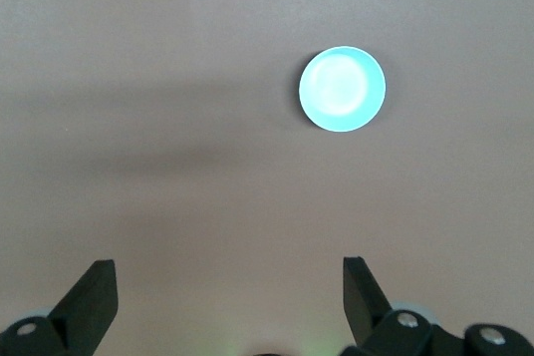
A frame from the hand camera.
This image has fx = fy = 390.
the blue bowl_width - 12.4 centimeters.
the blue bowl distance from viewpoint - 57.8 centimeters.
